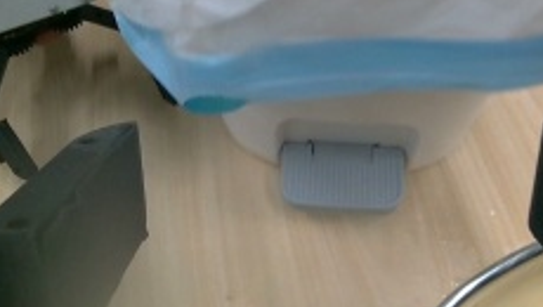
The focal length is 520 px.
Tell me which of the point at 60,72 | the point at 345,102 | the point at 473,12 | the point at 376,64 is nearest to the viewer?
the point at 473,12

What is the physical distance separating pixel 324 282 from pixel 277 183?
66 millimetres

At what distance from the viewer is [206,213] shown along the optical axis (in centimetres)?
31.0

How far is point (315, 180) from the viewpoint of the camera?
283mm

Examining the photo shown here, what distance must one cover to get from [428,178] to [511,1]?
7.53 inches

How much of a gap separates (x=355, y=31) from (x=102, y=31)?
0.277 metres

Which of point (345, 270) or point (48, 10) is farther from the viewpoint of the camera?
point (345, 270)

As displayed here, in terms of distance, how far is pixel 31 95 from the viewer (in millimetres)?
356

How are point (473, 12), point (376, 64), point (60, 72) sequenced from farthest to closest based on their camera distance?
point (60, 72)
point (376, 64)
point (473, 12)

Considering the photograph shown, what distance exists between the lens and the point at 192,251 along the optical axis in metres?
0.300

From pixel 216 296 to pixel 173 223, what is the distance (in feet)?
0.166

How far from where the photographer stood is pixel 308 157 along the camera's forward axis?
29.0cm

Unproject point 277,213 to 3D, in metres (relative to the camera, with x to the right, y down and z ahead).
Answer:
(0.004, 0.035, 0.307)

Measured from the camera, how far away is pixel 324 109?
245 millimetres

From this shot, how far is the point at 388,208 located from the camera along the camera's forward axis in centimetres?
27.4

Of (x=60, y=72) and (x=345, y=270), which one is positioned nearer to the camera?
(x=345, y=270)

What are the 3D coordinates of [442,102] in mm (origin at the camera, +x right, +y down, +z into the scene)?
(80, -24, 236)

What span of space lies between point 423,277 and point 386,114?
101 mm

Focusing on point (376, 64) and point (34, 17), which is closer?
point (376, 64)

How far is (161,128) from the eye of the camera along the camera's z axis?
1.111ft

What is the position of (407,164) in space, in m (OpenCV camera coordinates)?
(0.080, 0.006, 0.301)

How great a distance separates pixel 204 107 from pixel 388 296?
0.165 meters

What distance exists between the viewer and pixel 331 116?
0.249m
